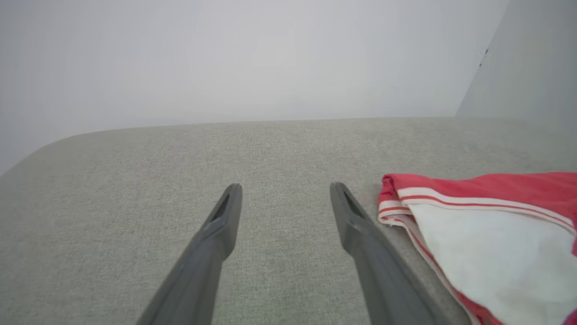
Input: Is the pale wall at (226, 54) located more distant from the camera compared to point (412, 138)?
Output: Yes.
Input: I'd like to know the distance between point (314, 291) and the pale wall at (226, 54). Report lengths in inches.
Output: ~18.4 in
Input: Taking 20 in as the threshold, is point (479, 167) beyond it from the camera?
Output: No.
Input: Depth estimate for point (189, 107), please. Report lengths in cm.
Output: About 51.6 cm from the camera.
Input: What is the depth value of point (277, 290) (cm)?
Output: Roughly 16.3 cm.
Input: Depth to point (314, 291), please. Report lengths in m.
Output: Somewhere near 0.163 m.
